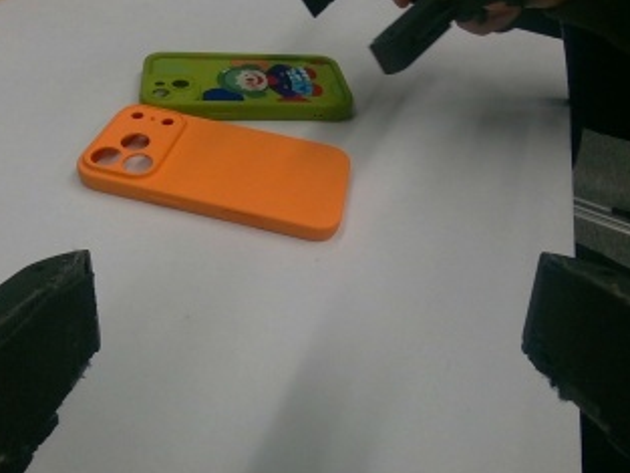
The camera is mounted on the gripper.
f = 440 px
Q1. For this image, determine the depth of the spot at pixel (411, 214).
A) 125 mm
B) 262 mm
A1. B

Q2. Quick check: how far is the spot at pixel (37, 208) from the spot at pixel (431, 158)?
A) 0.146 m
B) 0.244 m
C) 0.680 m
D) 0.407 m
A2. B

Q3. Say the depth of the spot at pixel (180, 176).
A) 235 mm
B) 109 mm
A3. A

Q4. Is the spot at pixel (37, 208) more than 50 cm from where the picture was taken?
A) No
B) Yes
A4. A

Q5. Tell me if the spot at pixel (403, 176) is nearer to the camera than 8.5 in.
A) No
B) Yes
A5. A

